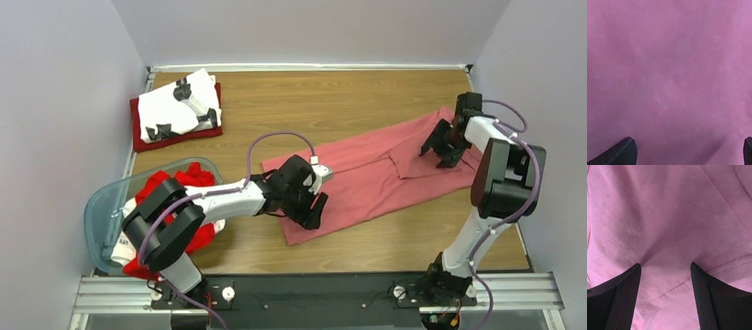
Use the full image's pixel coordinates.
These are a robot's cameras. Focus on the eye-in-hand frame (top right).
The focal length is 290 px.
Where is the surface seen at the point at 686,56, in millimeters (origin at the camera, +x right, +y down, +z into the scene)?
(9, -13, 151)

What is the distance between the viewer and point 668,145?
6.21 inches

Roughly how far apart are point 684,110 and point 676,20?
46 millimetres

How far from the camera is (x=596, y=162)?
0.108 metres

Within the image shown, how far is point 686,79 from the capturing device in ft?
0.502

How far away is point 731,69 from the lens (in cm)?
15.8

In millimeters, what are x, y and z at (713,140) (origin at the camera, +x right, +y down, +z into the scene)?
(25, 33, 163)

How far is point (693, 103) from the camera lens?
0.155 meters

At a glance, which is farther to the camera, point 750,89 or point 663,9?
point 750,89

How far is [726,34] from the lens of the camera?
15.3cm

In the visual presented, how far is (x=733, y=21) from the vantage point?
0.501ft

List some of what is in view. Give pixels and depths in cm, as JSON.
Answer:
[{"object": "pink cloth", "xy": [683, 35], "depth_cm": 14.8}]

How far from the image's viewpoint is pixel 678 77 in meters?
0.152

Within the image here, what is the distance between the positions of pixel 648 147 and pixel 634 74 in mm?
40

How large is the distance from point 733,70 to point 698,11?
0.037m
